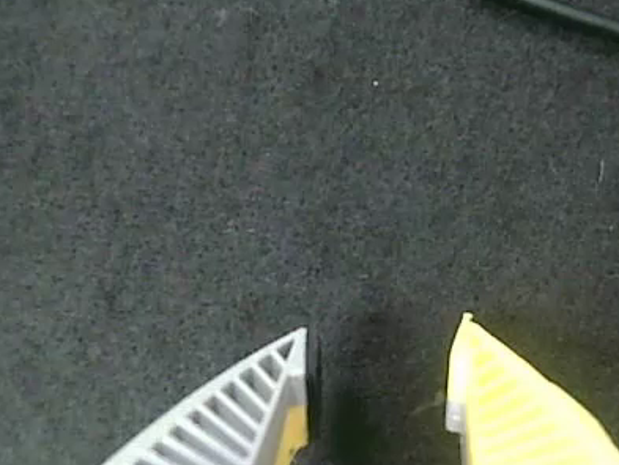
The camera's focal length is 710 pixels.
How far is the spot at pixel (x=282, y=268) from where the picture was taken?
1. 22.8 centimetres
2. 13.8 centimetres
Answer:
2
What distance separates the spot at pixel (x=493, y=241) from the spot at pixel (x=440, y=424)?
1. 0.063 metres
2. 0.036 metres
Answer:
2
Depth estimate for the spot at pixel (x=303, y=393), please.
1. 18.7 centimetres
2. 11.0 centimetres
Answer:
2
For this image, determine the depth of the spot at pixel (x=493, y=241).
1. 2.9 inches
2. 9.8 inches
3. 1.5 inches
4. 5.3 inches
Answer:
4
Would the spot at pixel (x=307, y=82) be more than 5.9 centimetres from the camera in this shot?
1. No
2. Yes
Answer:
2
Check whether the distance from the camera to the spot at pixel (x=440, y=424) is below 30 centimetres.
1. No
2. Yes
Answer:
2
